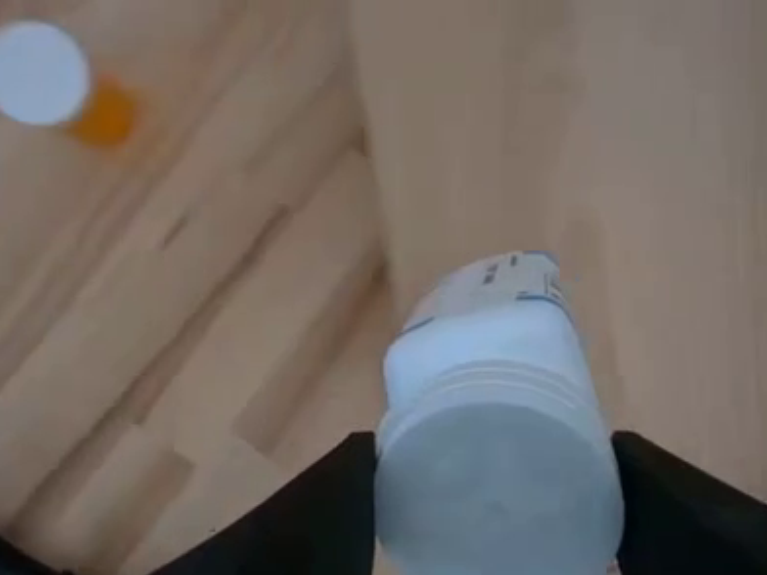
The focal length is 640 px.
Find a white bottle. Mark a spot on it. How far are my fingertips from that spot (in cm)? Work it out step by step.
Where the fingertips would meet: at (497, 469), depth ~ 11.0 cm
White bottle: at (497, 486), depth ~ 9.3 cm
Ahead = object depth - fingertip depth = 9.3 - 11.0 = -1.7 cm
Right of the fingertips ~ -0.1 cm
Down from the fingertips ~ 0.0 cm
Distance = sqrt(ahead**2 + right**2 + down**2) = sqrt((-1.7)**2 + (-0.1)**2 + 0.0**2) = 1.7 cm
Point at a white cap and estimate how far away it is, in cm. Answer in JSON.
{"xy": [32, 59], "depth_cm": 27.8}
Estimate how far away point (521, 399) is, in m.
0.090
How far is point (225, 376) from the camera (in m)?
0.372
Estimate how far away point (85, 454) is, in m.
0.368
